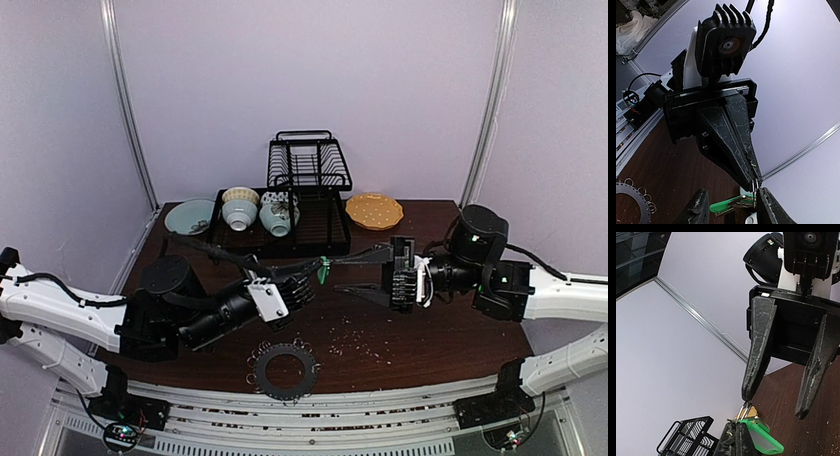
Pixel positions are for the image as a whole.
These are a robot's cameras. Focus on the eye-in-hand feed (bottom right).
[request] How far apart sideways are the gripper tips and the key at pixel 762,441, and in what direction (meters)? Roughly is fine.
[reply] 0.02 m to the right.
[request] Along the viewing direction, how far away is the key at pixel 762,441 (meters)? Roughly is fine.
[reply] Approx. 0.10 m.
